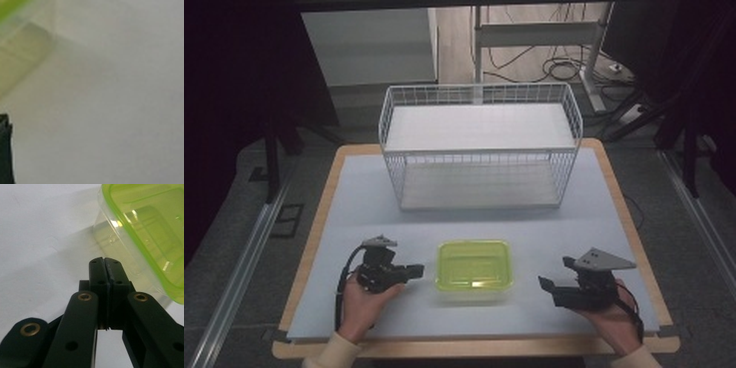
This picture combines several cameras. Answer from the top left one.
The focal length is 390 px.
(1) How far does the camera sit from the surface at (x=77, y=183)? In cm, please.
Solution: ~16.2 centimeters
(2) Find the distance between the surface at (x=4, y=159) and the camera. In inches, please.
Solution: ~3.6 inches
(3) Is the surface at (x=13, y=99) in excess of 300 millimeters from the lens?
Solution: no
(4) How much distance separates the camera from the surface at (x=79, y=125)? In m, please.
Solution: ~0.182 meters
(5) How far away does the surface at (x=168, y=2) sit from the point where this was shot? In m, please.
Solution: ~0.234 meters
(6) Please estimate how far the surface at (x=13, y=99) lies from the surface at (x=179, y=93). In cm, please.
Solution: ~8.2 centimeters
